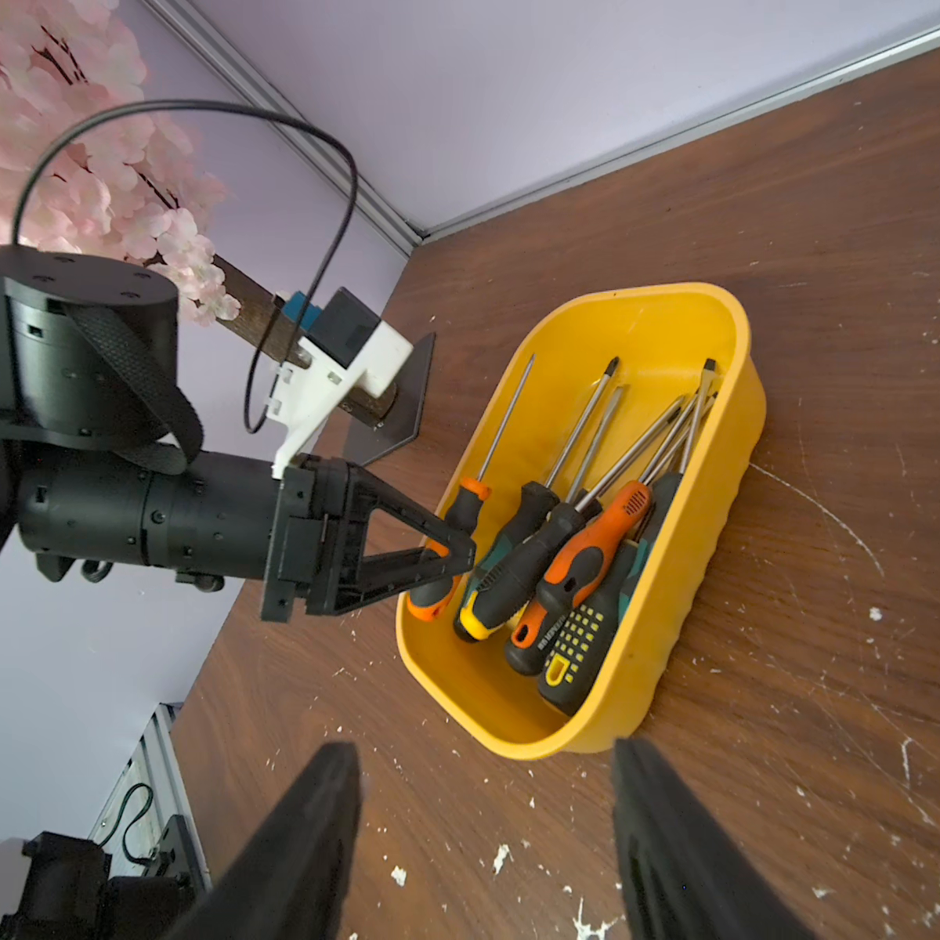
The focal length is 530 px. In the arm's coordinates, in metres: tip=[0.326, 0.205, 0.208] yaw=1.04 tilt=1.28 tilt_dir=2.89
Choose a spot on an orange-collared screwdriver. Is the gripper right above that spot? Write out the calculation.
Orange-collared screwdriver: at (419, 609)
Going straight down, the gripper lands at: (807, 873)
Gap right in the image: about -0.158 m
Gap up in the image: about 0.133 m
Image right, in the arm's axes = (cos(yaw), sin(yaw)) = (cos(1.04), sin(1.04)) = (0.506, 0.862)
Image up, in the arm's axes = (-sin(yaw), cos(yaw)) = (-0.862, 0.506)
Move = gap right * image right + gap up * image up = -0.158 * (0.506, 0.862) + 0.133 * (-0.862, 0.506) = (-0.195, -0.069) m
Goal = tip + move = (0.326, 0.205) + (-0.195, -0.069) = (0.131, 0.136) m
Length of the move = sqrt((-0.195)^2 + (-0.069)^2) = 0.207 m
Lined up (within 0.02 m)? 0.207 >= 0.02, so no
